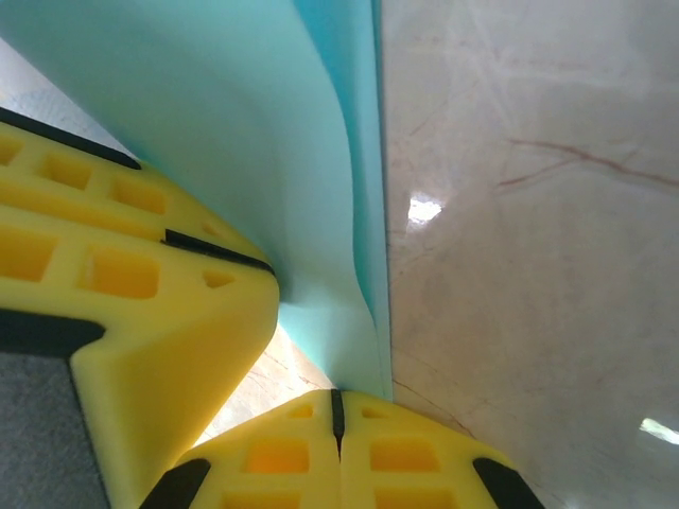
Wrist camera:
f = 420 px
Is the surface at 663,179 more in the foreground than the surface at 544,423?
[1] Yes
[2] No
[1]
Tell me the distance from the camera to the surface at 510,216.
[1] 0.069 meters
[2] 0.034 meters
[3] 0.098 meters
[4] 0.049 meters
[4]
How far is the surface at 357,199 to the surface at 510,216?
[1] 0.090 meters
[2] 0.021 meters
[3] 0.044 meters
[2]
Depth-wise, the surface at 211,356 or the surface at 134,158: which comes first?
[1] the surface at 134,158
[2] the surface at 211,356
[2]
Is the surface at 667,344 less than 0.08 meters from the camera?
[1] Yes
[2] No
[1]
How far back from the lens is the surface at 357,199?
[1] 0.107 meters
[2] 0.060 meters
[2]
